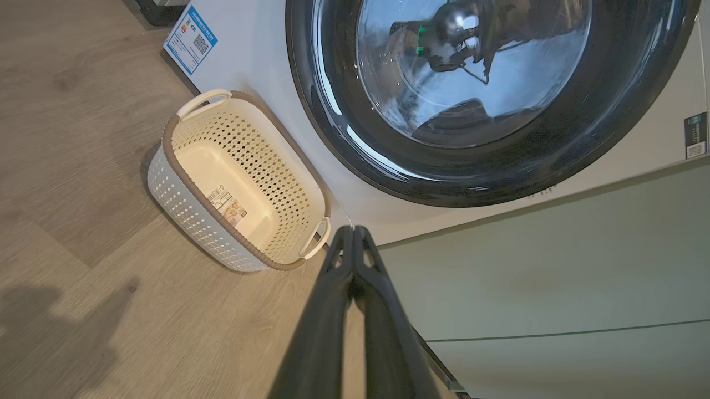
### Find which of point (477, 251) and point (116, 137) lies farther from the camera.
point (477, 251)

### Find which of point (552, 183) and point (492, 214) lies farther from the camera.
point (492, 214)

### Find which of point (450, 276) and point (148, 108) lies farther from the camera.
point (450, 276)

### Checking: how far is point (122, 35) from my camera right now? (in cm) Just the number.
48.9

